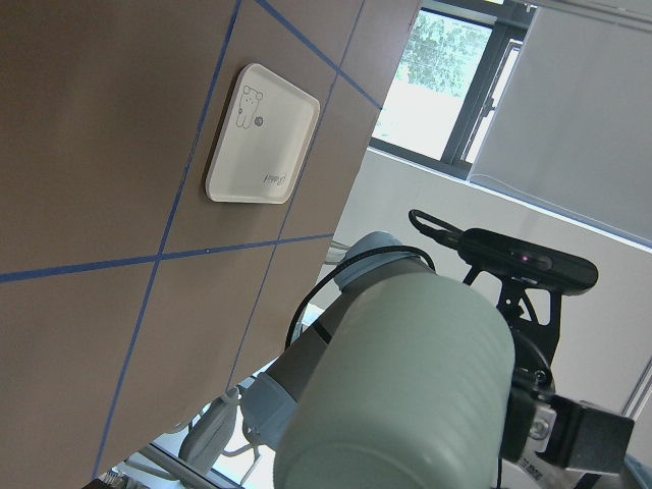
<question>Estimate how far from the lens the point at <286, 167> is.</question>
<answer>96.5 centimeters</answer>
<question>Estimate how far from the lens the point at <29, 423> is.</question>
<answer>60.3 centimeters</answer>
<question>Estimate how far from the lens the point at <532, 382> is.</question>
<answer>25.6 centimeters</answer>
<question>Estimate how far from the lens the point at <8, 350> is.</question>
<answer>52.7 centimeters</answer>
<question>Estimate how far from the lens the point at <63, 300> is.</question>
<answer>57.0 centimeters</answer>
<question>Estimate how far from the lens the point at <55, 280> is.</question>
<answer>54.7 centimeters</answer>
